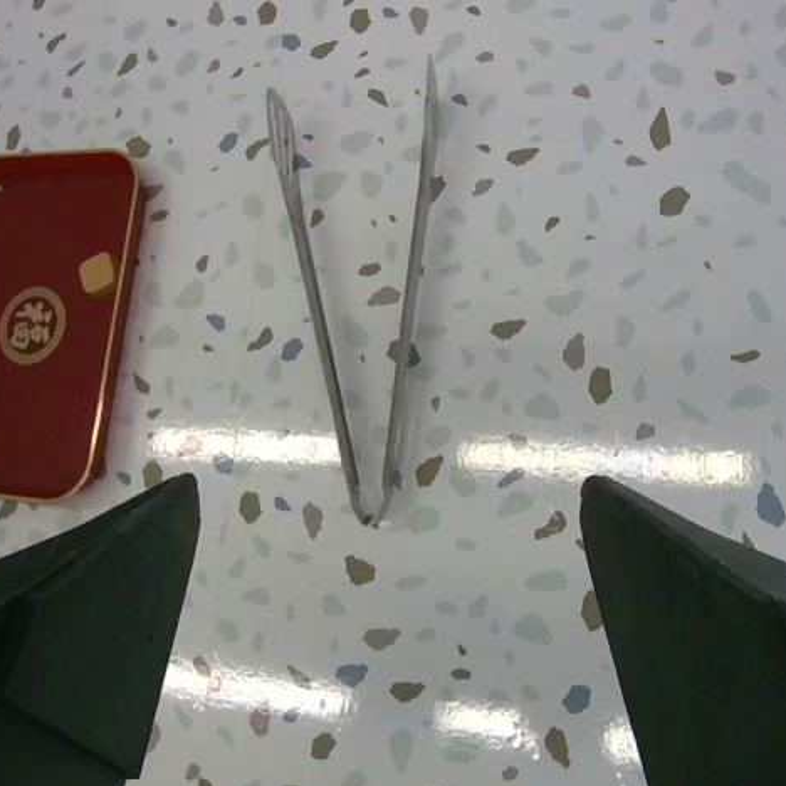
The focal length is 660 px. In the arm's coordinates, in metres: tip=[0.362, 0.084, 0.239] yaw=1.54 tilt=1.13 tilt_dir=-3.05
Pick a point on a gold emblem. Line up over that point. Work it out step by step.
Gold emblem: pixel (36, 318)
Spot straight below the gripper: (494, 539)
Error right in the picture ≈ -0.310 m
Error up in the picture ≈ 0.153 m
Picture right, in the arm's axes = (cos(yaw), sin(yaw)) = (cos(1.54), sin(1.54)) = (0.031, 1.000)
Picture up, in the arm's axes = (-sin(yaw), cos(yaw)) = (-1.000, 0.031)
Move = error right × picture right + error up × picture up = -0.310 × (0.031, 1.000) + 0.153 × (-1.000, 0.031) = (-0.163, -0.305) m
Target = tip + move = (0.362, 0.084) + (-0.163, -0.305) = (0.199, -0.221) m
Distance to move = √((-0.163)² + (-0.305)²) = 0.346 m
Lined up already (within 0.02 m)? 0.346 ≥ 0.02, so no
